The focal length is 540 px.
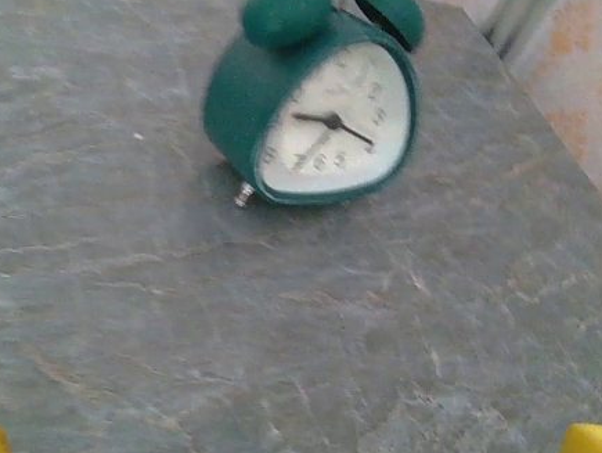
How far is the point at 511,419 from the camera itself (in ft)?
0.703

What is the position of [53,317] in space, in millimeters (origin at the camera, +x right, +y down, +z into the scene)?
(-85, 31, 182)

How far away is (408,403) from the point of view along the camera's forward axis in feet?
0.670

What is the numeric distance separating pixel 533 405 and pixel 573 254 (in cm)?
11.6

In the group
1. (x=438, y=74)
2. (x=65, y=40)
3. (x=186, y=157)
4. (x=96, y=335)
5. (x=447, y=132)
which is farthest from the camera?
(x=438, y=74)

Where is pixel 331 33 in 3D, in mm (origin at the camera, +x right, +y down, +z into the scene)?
(11, -71, 204)

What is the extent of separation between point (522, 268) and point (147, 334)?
0.637ft

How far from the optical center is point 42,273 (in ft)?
0.630

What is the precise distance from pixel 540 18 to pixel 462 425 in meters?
0.436

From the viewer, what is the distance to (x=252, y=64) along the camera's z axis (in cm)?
21.5

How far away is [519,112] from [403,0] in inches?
8.53

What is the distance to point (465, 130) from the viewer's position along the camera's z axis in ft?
1.192

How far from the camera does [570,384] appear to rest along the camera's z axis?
23.7 centimetres

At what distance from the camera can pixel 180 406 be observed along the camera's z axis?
0.175 metres

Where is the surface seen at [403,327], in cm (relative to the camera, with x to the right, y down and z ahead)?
(4.3, 4.3, 22.9)

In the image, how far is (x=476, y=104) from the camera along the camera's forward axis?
39.5 centimetres

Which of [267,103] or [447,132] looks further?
[447,132]

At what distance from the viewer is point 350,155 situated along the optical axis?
24.3 cm

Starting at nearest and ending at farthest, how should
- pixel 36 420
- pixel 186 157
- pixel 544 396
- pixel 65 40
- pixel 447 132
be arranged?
pixel 36 420 < pixel 544 396 < pixel 186 157 < pixel 65 40 < pixel 447 132

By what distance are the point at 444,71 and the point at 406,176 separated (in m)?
0.152

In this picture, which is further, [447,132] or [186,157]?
[447,132]

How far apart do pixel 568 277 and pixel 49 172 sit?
0.261m
